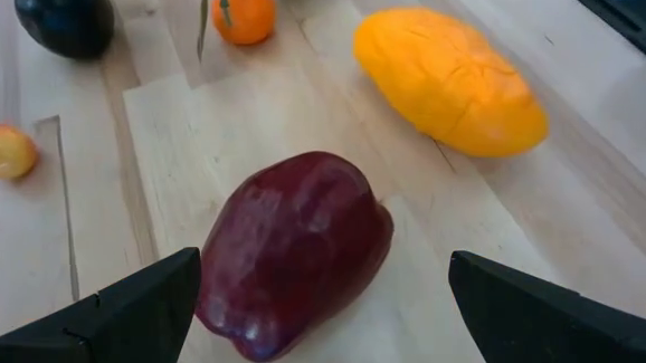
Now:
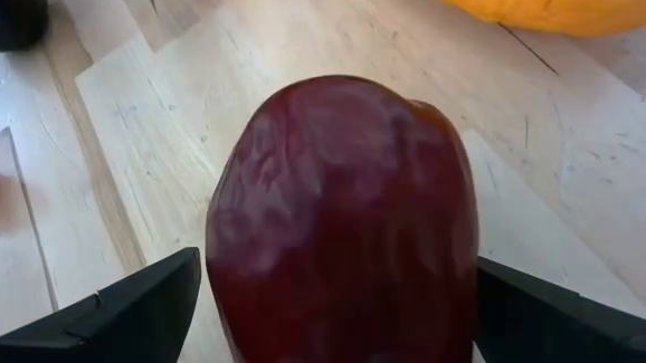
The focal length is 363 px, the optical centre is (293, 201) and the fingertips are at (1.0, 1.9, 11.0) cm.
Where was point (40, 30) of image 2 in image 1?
[104, 50]
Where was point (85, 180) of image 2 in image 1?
[116, 170]
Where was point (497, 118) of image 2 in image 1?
[416, 192]
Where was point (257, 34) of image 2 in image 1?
[270, 96]
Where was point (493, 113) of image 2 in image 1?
[414, 188]
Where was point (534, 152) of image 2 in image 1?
[433, 217]
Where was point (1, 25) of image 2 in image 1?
[79, 40]
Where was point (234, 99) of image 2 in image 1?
[244, 137]
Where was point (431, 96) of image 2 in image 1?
[379, 169]
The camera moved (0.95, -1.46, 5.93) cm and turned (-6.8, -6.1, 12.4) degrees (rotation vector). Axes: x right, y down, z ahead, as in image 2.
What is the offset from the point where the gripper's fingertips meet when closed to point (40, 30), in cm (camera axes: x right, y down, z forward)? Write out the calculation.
In image 1: (104, 50)
Lens distortion: small
With the camera's turn undone = (104, 50) rotated by (6.8, 6.1, -12.4) degrees = (111, 48)
Shift in x = 111 - 40 = 71 px
Pixels from centre = 111 - 293 = -182 px
Depth = (focal length × move right - pixels from centre × move ahead) / shift = (363 × 0.95 - (-182) × 5.93) / 71 = (344.85 - (-1079.26)) / 71 = 1424.11 / 71 = 20.1 cm
Right of the camera ≈ -14.2 cm
Down from the camera ≈ -9.5 cm
Offset = (right, down, depth) - fingertips = (-14.2, -9.5, 20.1) - (1.0, 1.9, 11.0) = (-15.2, -11.4, 9.1) cm
Is that point where the fingertips would close? no
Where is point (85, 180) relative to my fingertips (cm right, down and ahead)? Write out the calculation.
In image 1: (116, 170)
Lens distortion: small
With the camera's turn undone = (116, 170) rotated by (6.8, 6.1, -12.4) degrees = (153, 162)
Shift in x = 153 - 85 = 68 px
Pixels from centre = 153 - 293 = -140 px
Depth = (focal length × move right - pixels from centre × move ahead) / shift = (363 × 0.95 - (-140) × 5.93) / 68 = (344.85 - (-830.2)) / 68 = 1175.05 / 68 = 17.3 cm
Right of the camera = (x - centre x) × depth / focal length = (85 - 293) × 17.3 / 363 = -9.9 cm
Down from the camera = (y - centre y) × depth / focal length = (180 - 201) × 17.3 / 363 = -1.0 cm
Offset = (right, down, depth) - fingertips = (-9.9, -1.0, 17.3) - (1.0, 1.9, 11.0) = (-10.9, -2.9, 6.3) cm
Is that point where the fingertips would close? no
